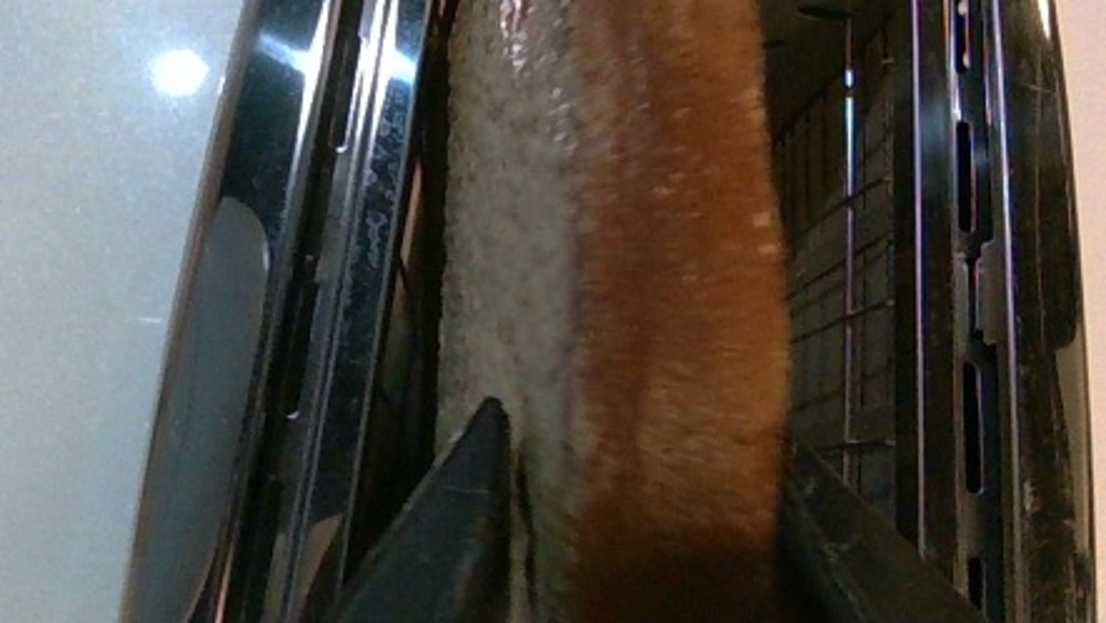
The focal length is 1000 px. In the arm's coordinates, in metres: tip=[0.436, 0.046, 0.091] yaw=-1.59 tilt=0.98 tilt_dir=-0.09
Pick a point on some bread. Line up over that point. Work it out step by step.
Bread: pixel (619, 178)
Spot straight below the gripper: (621, 436)
Offset right in the picture ≈ -0.005 m
Offset up in the picture ≈ 0.015 m
Picture right, in the arm's axes = (cos(yaw), sin(yaw)) = (cos(-1.59), sin(-1.59)) = (-0.019, -1.000)
Picture up, in the arm's axes = (-sin(yaw), cos(yaw)) = (1.000, -0.019)
Move = offset right × picture right + offset up × picture up = -0.005 × (-0.019, -1.000) + 0.015 × (1.000, -0.019) = (0.015, 0.005) m
New position = tip + move = (0.436, 0.046) + (0.015, 0.005) = (0.451, 0.051) m
Length of the move = √(0.015² + 0.005²) = 0.016 m
Lined up to begin with (within 0.02 m)? 0.016 < 0.02, so yes
